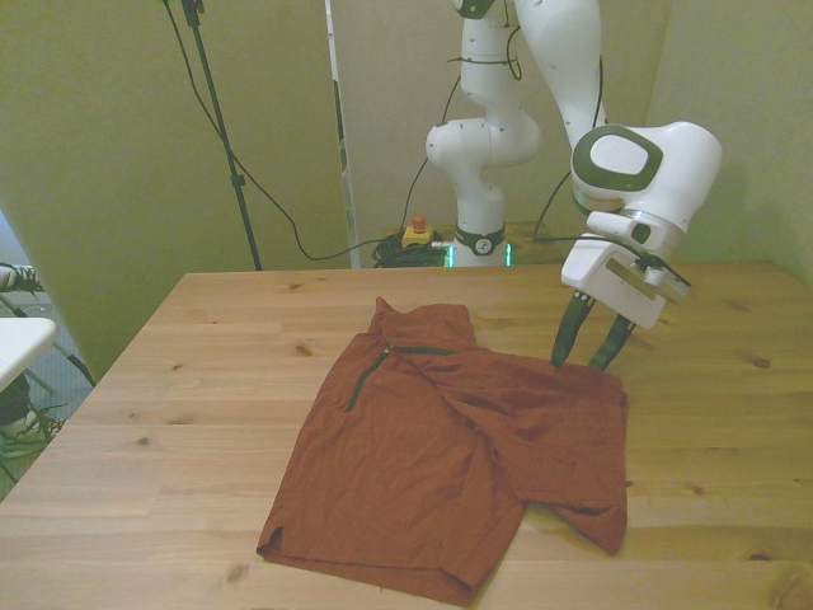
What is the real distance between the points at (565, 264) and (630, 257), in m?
0.081
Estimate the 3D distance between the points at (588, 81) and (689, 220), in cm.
27.0
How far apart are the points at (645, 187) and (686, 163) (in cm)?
5.2
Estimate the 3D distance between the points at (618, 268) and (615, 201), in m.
0.111
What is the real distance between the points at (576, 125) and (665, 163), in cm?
18.9
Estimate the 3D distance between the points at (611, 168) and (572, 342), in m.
0.227
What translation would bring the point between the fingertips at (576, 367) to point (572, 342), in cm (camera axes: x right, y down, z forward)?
-1.8, -3.8, -4.0
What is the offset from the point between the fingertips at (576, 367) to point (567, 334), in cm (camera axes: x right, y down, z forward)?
-2.4, -4.7, -3.7
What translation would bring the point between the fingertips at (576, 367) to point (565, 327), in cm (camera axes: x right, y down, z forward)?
-2.5, -5.7, -3.3
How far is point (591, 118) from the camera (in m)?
0.761
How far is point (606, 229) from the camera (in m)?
0.607
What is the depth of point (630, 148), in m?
0.623
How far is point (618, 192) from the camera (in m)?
0.643
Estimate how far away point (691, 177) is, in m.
0.609
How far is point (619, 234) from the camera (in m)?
0.595
